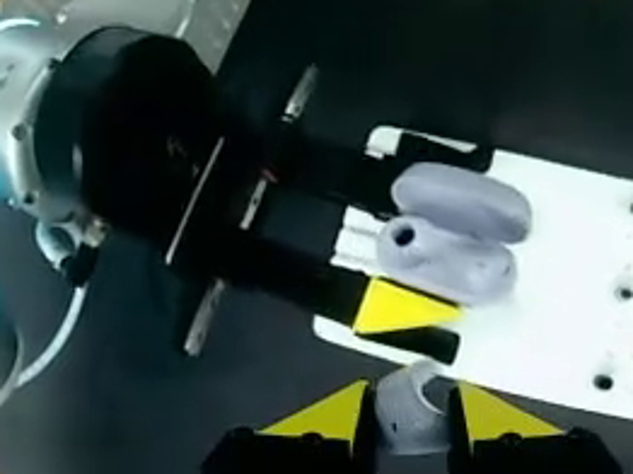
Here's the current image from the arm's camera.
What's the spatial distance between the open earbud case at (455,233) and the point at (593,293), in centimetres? 18.6 cm.
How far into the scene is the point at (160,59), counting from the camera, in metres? 0.169 m.
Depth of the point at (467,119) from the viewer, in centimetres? 35.7 cm.
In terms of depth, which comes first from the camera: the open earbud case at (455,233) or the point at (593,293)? The open earbud case at (455,233).
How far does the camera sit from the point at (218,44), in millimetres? 430 mm.
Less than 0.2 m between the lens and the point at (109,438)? No.
